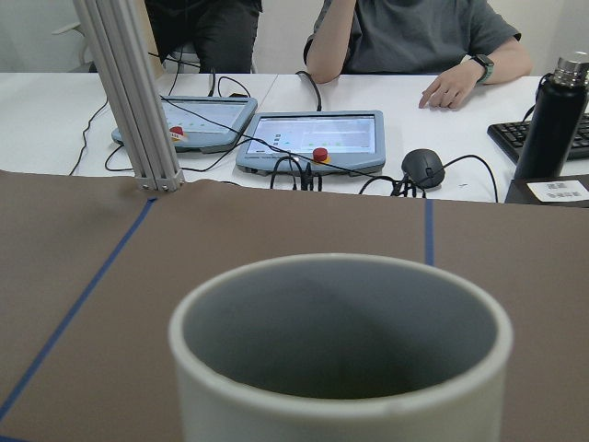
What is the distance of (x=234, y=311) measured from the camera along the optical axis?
13.3 cm

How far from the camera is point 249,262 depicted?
530 millimetres

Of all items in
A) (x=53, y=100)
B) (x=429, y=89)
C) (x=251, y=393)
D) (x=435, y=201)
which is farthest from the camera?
(x=53, y=100)

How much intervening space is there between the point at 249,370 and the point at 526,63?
1195mm

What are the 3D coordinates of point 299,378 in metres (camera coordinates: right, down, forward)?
(0.001, 0.056, 0.150)

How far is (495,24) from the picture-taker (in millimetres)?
1139

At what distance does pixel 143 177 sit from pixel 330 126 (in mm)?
444

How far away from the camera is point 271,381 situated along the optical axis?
0.145m

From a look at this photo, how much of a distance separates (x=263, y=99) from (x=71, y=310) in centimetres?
78.2

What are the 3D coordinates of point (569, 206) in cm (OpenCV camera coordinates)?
(39.9, -1.9, 61.9)

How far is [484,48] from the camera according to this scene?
1154mm

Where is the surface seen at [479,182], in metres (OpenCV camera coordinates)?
(0.341, -0.068, 0.791)

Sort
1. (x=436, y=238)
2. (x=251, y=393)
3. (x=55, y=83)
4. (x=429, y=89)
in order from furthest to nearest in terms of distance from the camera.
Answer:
(x=55, y=83), (x=429, y=89), (x=436, y=238), (x=251, y=393)

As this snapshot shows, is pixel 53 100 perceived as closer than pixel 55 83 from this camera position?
Yes

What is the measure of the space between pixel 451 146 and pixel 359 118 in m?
0.207

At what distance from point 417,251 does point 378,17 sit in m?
0.861

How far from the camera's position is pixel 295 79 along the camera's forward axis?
3.978 ft

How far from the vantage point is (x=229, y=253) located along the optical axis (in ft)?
1.790

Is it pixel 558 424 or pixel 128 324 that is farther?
pixel 128 324

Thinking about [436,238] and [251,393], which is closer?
[251,393]

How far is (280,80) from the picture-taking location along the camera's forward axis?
121.6 cm

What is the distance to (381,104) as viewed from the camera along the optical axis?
3.466 ft

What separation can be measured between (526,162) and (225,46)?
1022 millimetres
